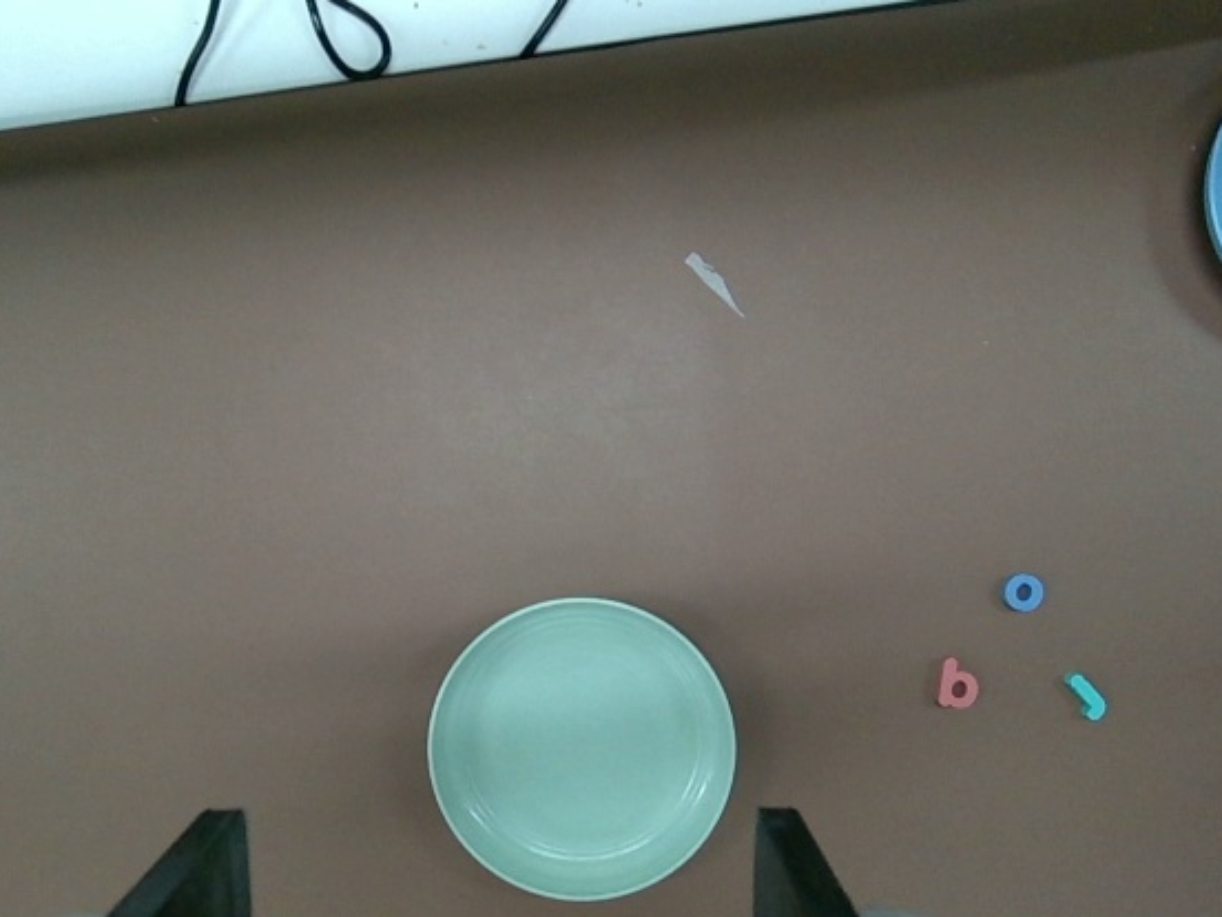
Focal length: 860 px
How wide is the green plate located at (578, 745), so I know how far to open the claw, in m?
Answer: 0.199 metres.
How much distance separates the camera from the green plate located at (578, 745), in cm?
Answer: 57.1 centimetres.
